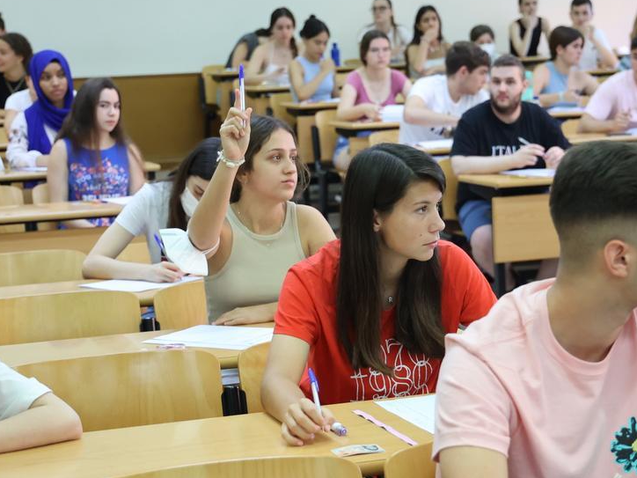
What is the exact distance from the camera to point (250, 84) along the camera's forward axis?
945 cm

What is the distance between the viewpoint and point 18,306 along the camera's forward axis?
9.60ft

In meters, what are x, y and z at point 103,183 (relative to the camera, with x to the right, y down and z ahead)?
(-0.92, -0.24, 4.81)

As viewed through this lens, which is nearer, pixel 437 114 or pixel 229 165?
pixel 229 165

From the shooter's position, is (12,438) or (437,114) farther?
(437,114)

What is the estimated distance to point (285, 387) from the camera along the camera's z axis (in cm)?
204

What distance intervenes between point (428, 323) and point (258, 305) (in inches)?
31.9

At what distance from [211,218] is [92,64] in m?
8.20

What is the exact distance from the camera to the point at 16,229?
533 centimetres

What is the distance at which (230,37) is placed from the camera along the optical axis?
10.9 m

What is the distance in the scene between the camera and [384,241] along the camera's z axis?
216cm

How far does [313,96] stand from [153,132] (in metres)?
2.51

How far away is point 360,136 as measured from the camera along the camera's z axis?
686 centimetres

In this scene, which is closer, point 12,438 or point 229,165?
point 12,438

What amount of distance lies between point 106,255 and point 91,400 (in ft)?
4.15

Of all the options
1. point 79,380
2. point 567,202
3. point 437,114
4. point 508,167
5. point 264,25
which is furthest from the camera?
point 264,25

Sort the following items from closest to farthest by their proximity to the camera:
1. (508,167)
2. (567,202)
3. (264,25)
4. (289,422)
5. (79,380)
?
(567,202)
(289,422)
(79,380)
(508,167)
(264,25)

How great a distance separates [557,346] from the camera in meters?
1.41

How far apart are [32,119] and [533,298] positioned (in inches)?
184

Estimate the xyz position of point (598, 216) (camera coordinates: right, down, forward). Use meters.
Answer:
(0.35, -0.03, 1.36)

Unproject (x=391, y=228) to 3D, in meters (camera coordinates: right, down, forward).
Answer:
(0.14, -0.02, 2.12)

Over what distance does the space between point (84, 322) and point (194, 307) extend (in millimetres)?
336

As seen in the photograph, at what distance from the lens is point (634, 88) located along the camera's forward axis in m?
6.12
